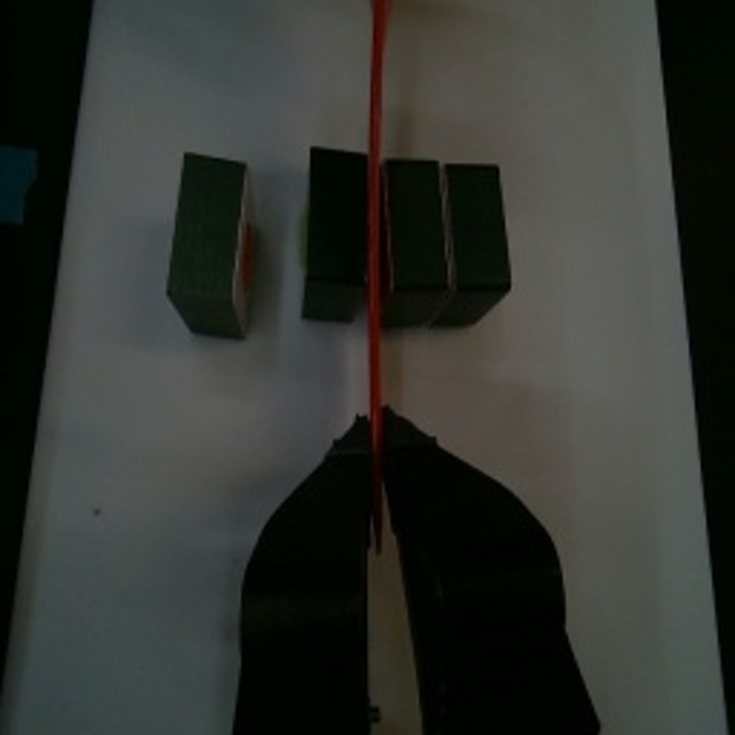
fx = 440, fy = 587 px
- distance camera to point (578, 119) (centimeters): 19.9
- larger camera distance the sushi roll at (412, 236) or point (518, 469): point (518, 469)
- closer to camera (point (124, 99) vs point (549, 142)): point (124, 99)
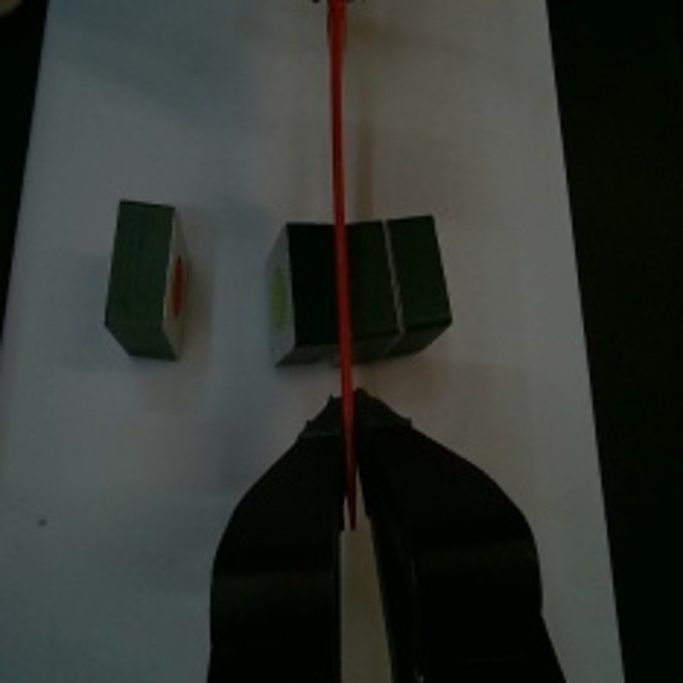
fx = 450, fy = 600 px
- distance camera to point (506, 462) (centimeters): 19.4
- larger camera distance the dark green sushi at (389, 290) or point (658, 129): point (658, 129)
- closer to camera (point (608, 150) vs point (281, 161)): point (281, 161)
